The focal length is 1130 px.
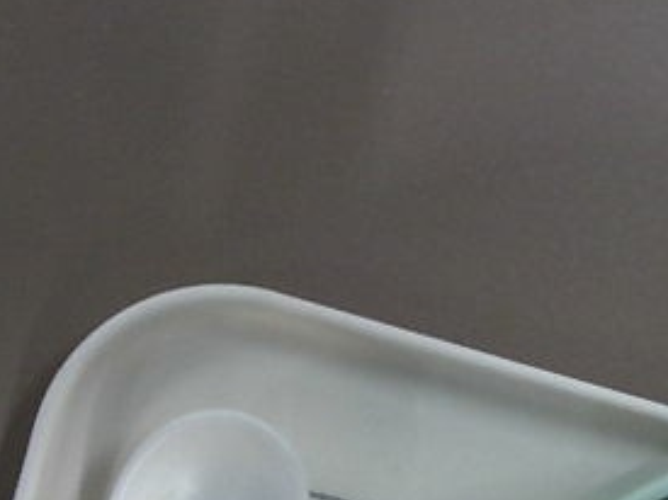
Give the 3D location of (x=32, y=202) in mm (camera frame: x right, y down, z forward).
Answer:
(-56, -9, 214)

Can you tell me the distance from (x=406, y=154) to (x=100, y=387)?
7.3cm

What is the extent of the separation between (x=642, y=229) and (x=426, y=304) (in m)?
0.046

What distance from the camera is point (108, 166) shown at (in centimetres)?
21.5

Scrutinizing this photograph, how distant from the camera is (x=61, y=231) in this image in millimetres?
215

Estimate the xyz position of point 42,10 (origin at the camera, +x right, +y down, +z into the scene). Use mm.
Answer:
(-54, -44, 214)

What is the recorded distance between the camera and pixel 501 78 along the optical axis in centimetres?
22.2

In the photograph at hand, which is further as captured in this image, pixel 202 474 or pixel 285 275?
pixel 285 275

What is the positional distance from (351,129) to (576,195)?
0.046 m

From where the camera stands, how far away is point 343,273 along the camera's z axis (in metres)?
0.219

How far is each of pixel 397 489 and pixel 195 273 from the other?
0.189 feet

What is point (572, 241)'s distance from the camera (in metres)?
0.223

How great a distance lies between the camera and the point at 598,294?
0.224 metres

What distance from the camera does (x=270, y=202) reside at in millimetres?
218

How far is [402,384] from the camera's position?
21.7cm

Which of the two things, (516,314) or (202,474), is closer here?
(202,474)

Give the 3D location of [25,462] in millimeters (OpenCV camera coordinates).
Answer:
(-57, 40, 209)

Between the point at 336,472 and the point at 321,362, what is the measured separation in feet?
0.072

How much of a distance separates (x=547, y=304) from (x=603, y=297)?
11 millimetres

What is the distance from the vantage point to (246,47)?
0.713 feet
